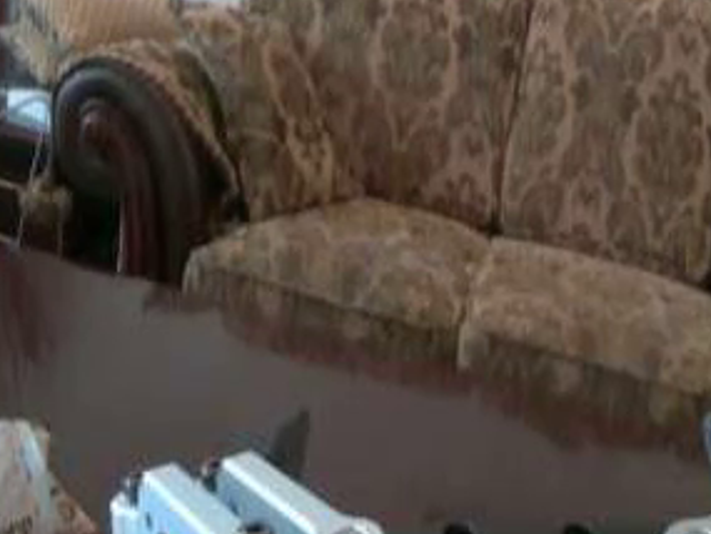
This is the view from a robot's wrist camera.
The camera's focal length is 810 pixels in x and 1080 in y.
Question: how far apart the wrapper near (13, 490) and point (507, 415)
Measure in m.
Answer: Approx. 0.58 metres

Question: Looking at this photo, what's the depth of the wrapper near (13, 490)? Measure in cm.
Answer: Approx. 66 centimetres

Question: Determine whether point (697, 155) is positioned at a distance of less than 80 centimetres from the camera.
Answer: No

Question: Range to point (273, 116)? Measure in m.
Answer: Approx. 1.78 metres

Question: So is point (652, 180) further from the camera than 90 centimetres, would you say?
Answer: Yes

